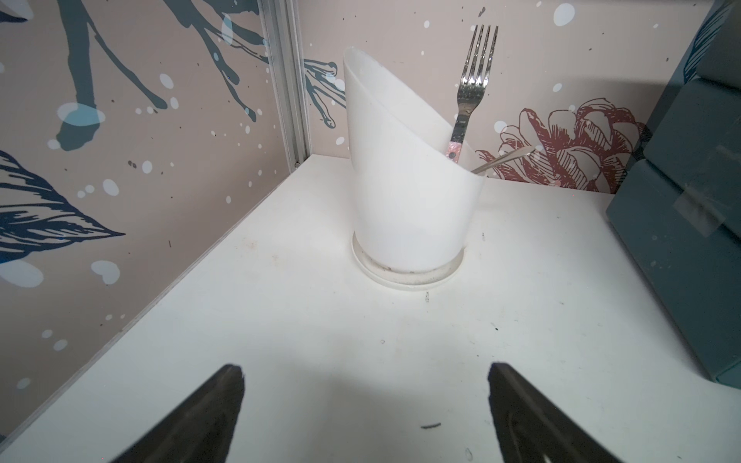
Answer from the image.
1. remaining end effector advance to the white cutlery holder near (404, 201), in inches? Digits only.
4.1
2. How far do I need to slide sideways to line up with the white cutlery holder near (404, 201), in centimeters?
right: 2.7
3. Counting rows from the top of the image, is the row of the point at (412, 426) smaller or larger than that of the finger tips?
larger
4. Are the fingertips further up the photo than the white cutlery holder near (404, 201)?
no
